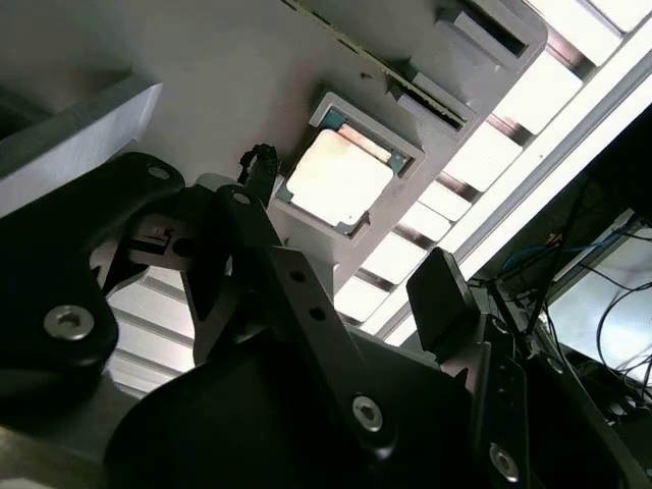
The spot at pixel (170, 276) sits 10.4 in from the camera.
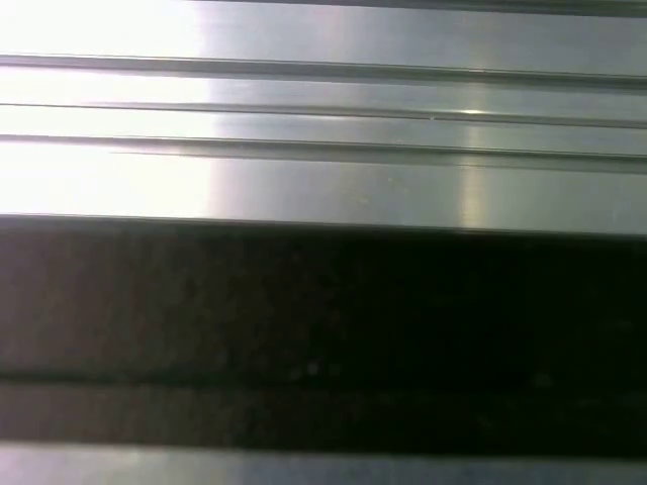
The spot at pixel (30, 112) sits 7.7 in from the camera.
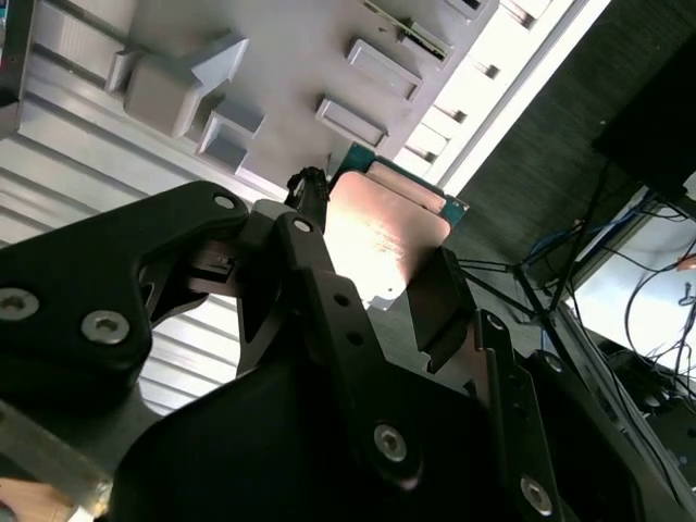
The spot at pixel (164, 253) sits 3.4 in from the camera.
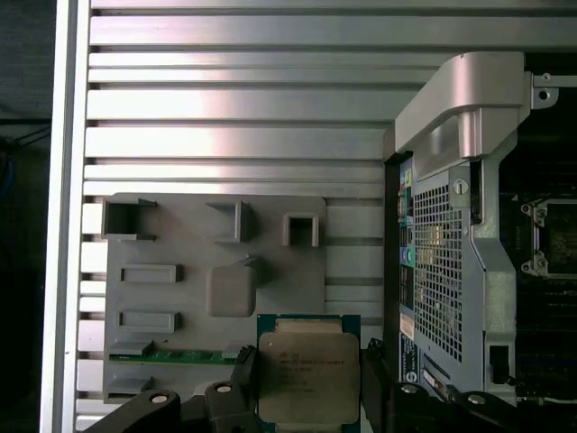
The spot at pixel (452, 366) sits 8.8 in from the camera.
